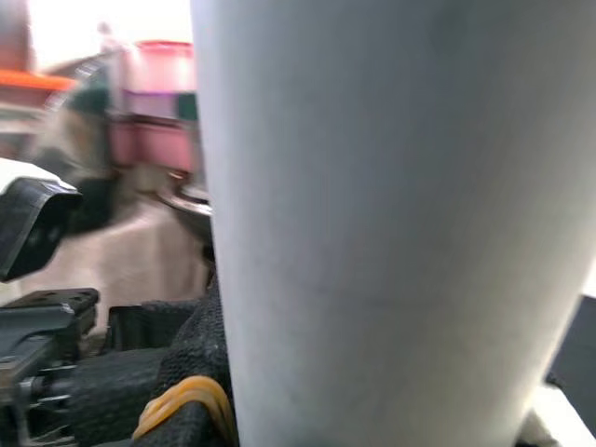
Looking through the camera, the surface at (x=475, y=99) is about 3.8 centimetres away.
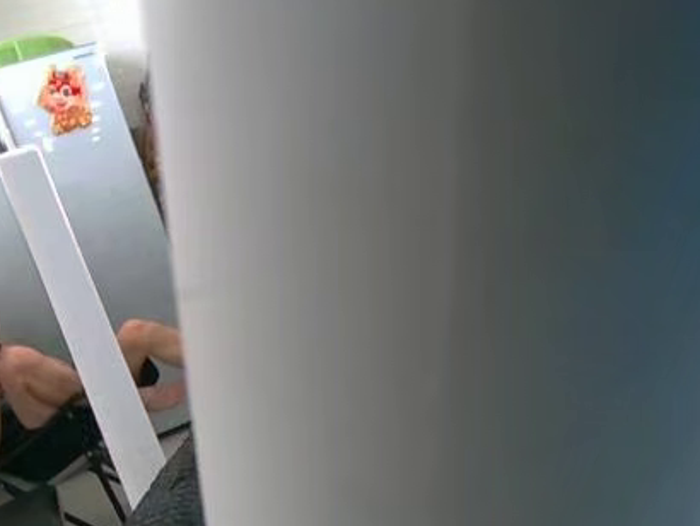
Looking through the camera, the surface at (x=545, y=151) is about 4.4 centimetres away.
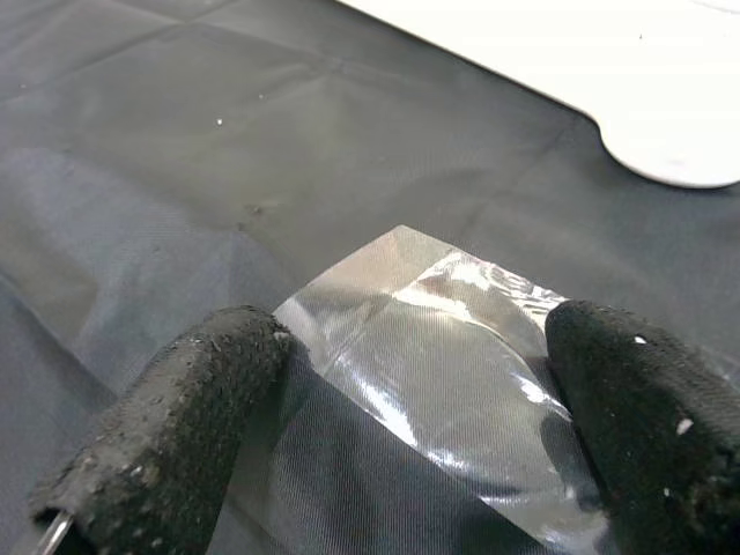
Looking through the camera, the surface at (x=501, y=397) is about 10.1 centimetres away.
